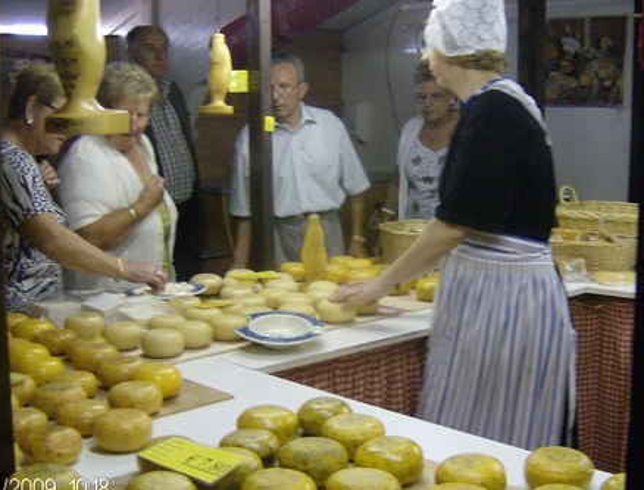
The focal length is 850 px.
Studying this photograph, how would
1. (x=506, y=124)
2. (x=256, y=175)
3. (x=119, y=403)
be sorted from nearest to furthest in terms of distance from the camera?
(x=119, y=403)
(x=506, y=124)
(x=256, y=175)

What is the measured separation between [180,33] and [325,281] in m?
3.71

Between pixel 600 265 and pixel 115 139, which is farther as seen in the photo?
pixel 600 265

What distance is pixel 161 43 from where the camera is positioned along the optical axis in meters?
4.54

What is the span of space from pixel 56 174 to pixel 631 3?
4822mm

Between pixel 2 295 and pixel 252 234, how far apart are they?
2346 millimetres

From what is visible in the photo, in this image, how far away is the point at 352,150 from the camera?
458 centimetres

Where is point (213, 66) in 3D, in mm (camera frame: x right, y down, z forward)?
(-431, -710, 3388)

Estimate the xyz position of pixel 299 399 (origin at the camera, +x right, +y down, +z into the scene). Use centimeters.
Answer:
(-6, 38, 209)

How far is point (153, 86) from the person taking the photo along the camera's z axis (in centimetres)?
330

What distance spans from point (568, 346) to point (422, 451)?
1.01 metres

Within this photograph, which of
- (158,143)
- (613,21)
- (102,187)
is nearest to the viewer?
(102,187)

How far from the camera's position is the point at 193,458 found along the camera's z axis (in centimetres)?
154

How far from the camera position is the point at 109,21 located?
6731 mm

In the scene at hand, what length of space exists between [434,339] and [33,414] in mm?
1337

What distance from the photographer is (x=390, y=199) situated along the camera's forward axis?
501 cm

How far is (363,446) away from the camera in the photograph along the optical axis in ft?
5.19

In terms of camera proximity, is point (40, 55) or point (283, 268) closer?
point (283, 268)

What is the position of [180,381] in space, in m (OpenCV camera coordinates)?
(-0.35, 0.33, 2.09)

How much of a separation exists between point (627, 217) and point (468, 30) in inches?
74.7

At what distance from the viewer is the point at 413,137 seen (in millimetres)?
4698

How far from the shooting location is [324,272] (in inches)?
133

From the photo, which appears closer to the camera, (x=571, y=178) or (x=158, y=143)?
(x=158, y=143)
